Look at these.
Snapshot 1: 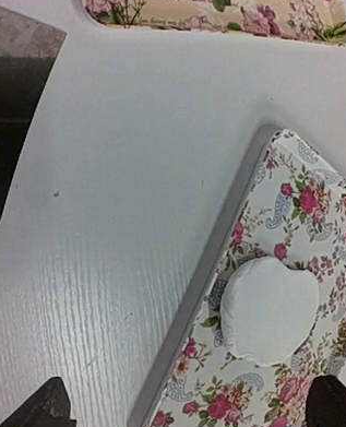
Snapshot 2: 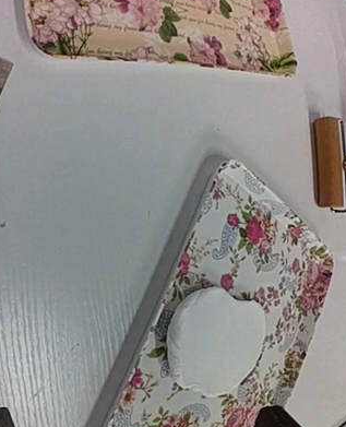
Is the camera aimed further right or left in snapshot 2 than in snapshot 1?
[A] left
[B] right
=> B
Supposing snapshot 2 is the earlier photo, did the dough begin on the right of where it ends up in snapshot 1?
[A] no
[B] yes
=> A
